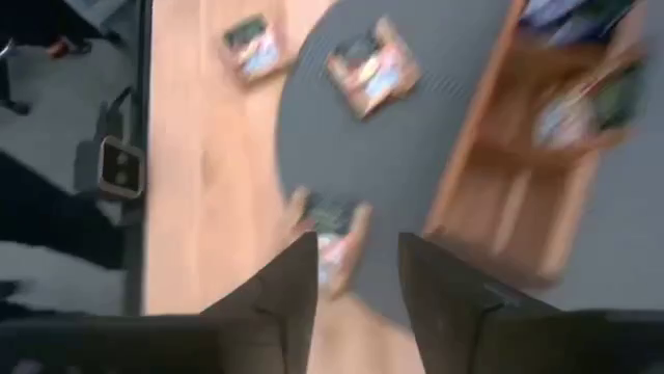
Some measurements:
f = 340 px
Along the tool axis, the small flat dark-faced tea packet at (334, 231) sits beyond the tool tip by 141 millimeters.
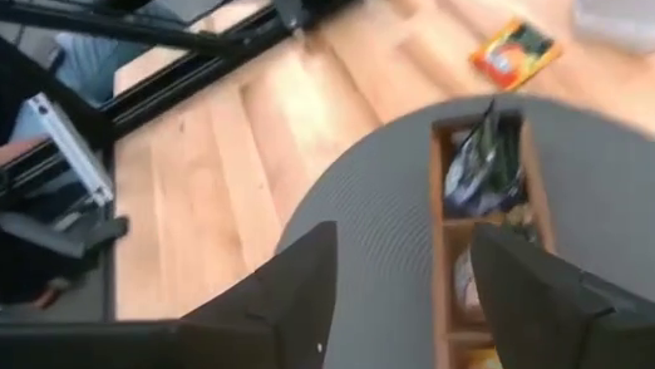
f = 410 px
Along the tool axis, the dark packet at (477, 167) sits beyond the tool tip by 170 millimeters.
